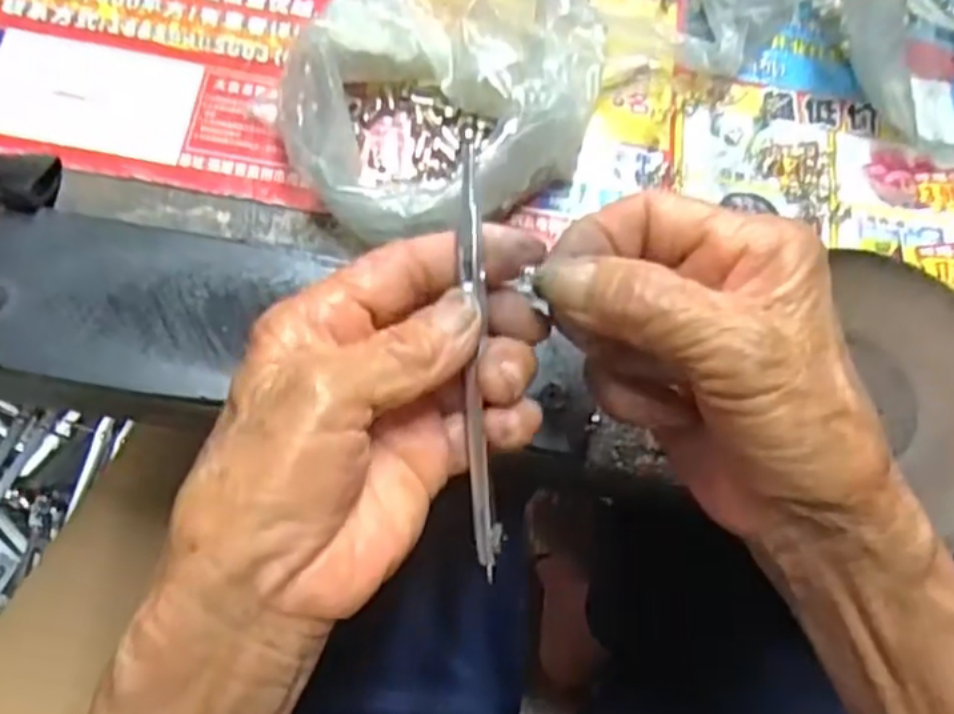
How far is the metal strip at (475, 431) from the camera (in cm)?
23.2
